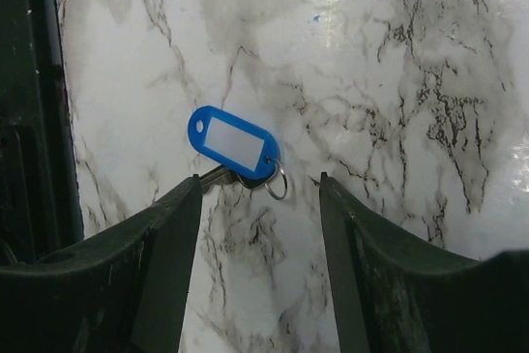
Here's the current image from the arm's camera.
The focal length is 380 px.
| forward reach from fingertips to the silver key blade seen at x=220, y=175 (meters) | 0.02 |
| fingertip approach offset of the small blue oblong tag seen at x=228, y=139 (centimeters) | 3 |
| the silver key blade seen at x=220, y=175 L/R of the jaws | left |
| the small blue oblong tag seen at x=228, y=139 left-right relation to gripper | left |
